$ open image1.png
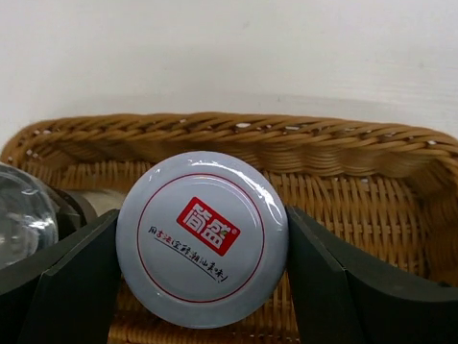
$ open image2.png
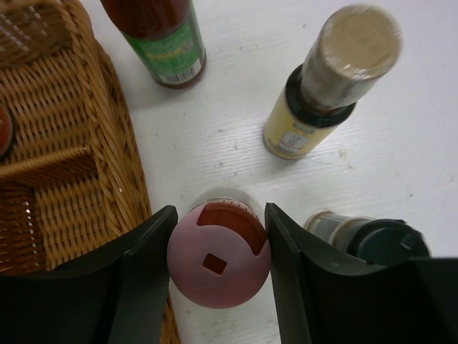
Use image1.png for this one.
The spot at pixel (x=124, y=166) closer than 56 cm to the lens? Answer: Yes
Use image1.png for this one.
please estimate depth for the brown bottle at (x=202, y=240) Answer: I'd estimate 12.7 cm.
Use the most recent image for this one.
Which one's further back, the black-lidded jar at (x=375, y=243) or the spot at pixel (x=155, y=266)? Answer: The black-lidded jar at (x=375, y=243) is farther.
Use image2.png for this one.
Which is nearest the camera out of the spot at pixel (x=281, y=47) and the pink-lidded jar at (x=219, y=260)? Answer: the pink-lidded jar at (x=219, y=260)
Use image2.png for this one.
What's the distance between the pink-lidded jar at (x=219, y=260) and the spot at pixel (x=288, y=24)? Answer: approx 23.1 cm
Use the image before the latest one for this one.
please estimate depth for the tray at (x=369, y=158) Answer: Roughly 22.6 cm.
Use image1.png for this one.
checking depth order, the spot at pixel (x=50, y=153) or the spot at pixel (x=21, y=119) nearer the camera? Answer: the spot at pixel (x=50, y=153)
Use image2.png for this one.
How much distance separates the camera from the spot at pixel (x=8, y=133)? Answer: Estimated at 24.0 cm.
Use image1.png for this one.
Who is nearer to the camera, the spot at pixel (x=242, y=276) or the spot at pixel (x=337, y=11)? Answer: The spot at pixel (x=242, y=276) is in front.
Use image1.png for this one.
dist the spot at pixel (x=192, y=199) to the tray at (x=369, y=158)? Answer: I get 13.7 cm.
